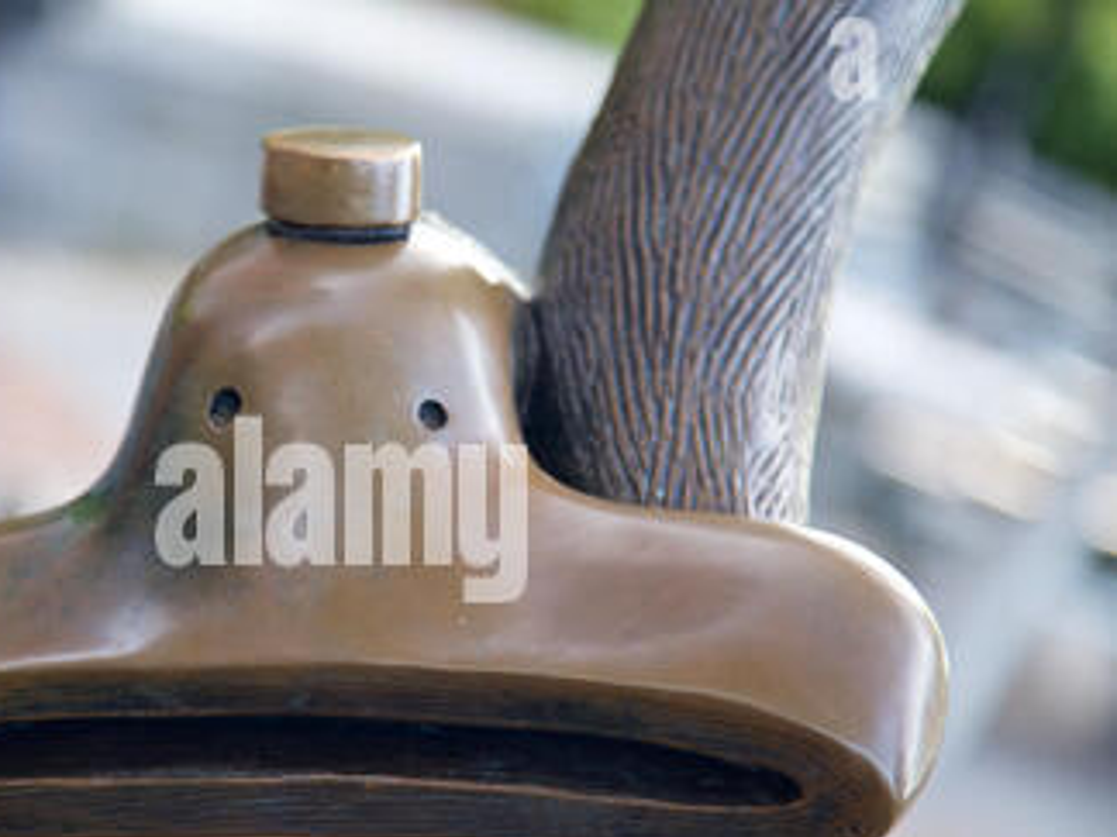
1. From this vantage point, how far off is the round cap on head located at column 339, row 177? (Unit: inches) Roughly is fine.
It's about 22 in away.
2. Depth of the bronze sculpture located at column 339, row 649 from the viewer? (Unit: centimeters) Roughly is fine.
Estimated at 55 cm.
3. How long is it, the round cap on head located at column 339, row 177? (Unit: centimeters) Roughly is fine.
Estimated 3 cm.
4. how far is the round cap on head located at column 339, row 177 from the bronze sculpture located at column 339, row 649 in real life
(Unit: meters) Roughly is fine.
Roughly 0.10 m in a straight line.
